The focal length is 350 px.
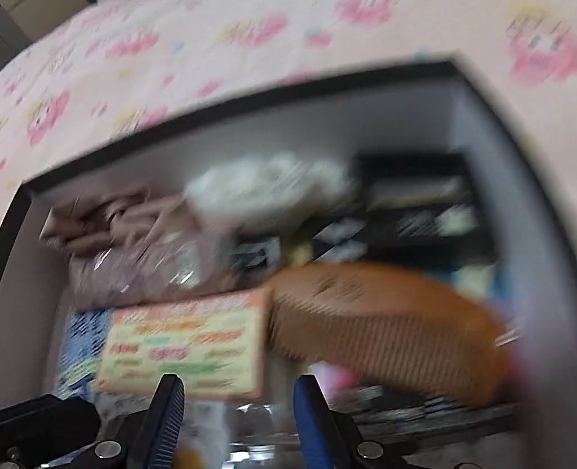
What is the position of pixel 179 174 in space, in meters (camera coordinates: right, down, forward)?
(-0.064, -0.038, 0.200)

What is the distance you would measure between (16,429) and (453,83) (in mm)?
236

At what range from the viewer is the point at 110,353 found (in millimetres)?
174

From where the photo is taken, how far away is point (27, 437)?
7.1cm

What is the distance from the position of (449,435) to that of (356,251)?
0.316 ft

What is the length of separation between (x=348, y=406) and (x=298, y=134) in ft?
0.45

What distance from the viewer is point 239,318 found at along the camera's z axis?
0.538ft

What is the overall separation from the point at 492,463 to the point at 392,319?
0.08 metres

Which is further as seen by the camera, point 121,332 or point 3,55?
point 3,55

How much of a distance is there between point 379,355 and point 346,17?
1.047 feet

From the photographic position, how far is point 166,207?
19.4cm

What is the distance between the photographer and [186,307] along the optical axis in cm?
17.4

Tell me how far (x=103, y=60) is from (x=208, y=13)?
168mm

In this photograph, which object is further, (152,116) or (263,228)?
(152,116)

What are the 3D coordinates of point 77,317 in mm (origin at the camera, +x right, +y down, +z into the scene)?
(-141, 52, 198)

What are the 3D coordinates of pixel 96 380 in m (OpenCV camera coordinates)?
(-0.110, 0.082, 0.167)

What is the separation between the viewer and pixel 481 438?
0.344ft

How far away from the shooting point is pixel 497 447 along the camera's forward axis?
3.96 inches

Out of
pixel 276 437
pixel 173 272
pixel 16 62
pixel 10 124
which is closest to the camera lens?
pixel 276 437

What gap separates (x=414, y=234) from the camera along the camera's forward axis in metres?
0.16

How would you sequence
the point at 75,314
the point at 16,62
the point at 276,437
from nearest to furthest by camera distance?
the point at 276,437, the point at 75,314, the point at 16,62

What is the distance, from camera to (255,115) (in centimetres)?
17.7

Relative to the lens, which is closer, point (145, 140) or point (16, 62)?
point (145, 140)
